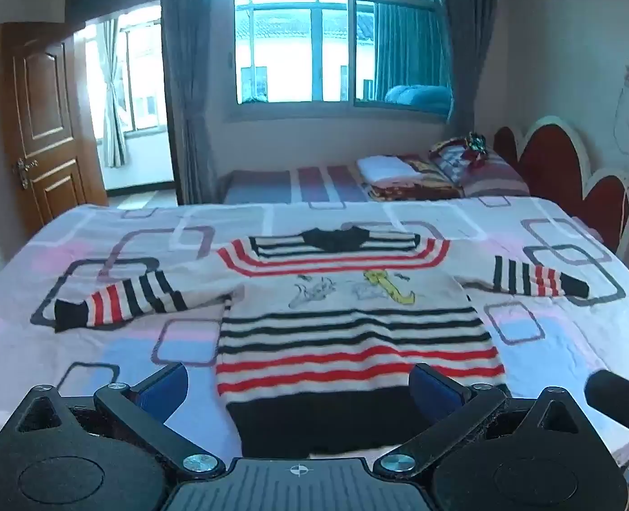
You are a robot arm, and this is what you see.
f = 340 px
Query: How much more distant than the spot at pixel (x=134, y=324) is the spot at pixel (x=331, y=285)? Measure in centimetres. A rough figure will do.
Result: 11 centimeters
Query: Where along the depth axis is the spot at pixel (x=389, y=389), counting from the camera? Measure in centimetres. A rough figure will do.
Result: 40 centimeters
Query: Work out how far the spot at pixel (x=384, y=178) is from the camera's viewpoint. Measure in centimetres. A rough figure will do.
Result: 175 centimeters
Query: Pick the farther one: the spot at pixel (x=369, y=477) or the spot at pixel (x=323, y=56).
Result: the spot at pixel (x=323, y=56)
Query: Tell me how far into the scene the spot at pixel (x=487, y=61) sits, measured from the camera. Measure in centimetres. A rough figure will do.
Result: 200 centimeters
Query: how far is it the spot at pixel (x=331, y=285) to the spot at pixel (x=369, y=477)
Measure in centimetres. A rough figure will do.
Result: 56 centimeters
